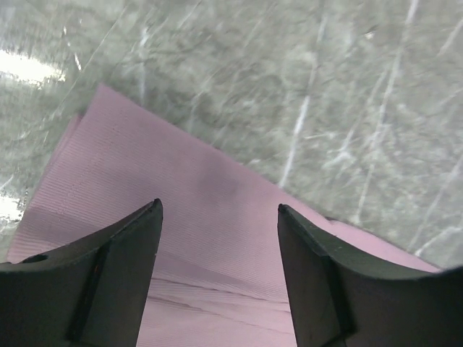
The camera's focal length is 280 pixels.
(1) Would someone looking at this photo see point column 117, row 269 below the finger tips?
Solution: Yes.
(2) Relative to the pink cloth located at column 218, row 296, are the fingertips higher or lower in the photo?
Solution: Higher.
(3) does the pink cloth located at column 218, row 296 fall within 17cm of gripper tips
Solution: Yes.
